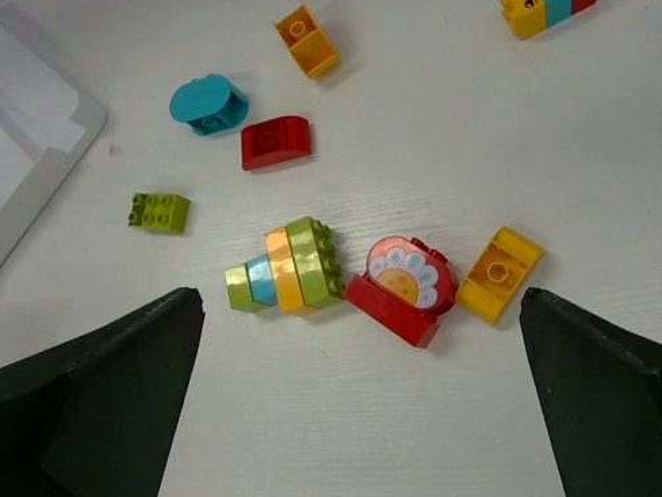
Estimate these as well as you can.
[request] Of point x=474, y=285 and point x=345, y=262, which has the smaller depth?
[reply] Point x=474, y=285
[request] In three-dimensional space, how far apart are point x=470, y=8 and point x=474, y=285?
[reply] 22.8 cm
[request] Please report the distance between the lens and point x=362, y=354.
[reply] 38.9 cm
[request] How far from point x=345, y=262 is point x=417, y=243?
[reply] 6.9 cm
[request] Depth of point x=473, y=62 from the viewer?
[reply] 40.3 cm
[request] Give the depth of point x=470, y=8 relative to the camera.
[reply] 41.4 cm
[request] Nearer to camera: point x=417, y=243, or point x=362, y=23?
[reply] Point x=417, y=243
